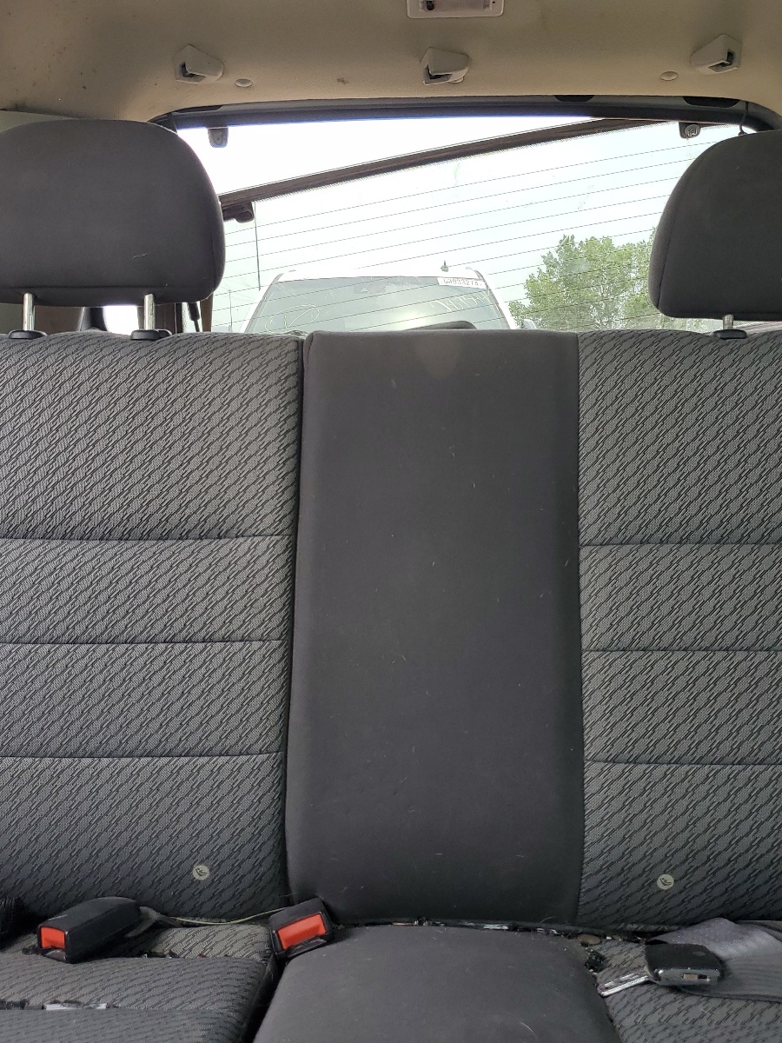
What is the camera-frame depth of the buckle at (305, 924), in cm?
88.0
